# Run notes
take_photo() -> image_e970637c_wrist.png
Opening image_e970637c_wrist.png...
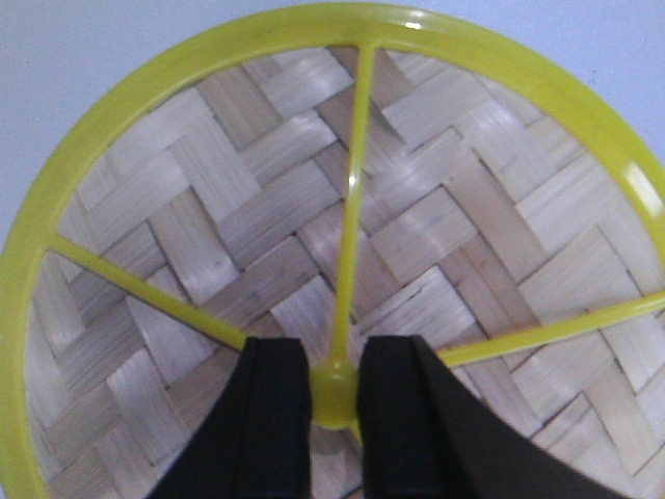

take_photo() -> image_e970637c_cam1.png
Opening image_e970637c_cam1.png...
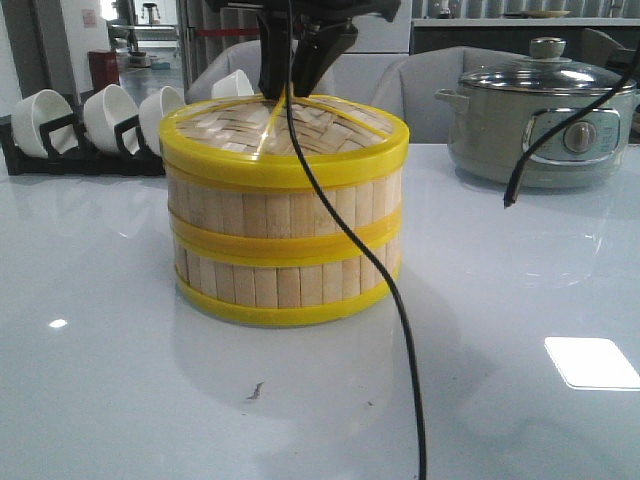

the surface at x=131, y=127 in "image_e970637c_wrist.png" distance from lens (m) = 0.156
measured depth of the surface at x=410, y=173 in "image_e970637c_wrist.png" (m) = 0.148
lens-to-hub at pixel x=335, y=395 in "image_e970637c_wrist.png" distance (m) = 0.123
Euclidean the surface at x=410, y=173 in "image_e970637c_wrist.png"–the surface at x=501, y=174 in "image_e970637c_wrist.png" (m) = 0.027
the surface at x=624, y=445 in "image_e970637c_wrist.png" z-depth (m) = 0.138
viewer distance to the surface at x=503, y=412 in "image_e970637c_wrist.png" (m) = 0.137
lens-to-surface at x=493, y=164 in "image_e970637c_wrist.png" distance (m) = 0.151
